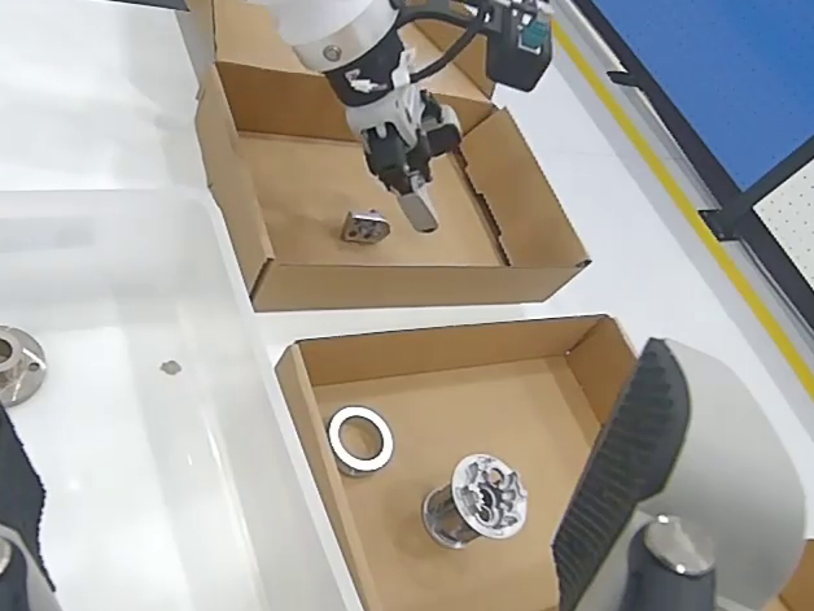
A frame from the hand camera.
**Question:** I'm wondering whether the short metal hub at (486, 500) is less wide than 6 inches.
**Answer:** Yes.

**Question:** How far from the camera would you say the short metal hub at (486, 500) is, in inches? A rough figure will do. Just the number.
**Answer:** 15

